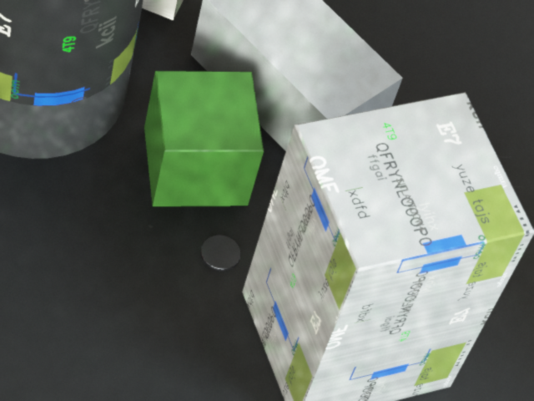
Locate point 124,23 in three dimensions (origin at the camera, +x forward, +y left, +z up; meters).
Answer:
(0.751, 0.060, 0.075)

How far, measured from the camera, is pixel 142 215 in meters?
0.794

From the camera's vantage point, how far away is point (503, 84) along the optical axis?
87.4 cm

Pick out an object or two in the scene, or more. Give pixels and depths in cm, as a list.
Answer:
- cube (203, 139): 76.9 cm
- coin (220, 252): 78.8 cm

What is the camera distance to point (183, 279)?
2.556ft

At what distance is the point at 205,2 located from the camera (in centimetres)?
81.6

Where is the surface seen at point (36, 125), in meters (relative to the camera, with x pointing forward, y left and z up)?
(0.780, 0.102, 0.033)

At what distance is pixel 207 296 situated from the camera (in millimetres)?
776

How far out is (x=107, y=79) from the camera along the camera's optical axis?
0.775 metres

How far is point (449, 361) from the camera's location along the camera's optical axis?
74.7 cm

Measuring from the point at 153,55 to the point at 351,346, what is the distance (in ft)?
0.699

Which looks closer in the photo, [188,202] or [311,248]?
[311,248]

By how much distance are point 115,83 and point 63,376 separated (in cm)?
13.4

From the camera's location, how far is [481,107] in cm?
86.3

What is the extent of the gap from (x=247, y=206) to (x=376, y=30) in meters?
0.130

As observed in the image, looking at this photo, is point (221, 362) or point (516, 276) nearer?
point (221, 362)

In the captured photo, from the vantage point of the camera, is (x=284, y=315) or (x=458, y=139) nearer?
(x=458, y=139)

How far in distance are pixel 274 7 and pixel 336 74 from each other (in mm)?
46
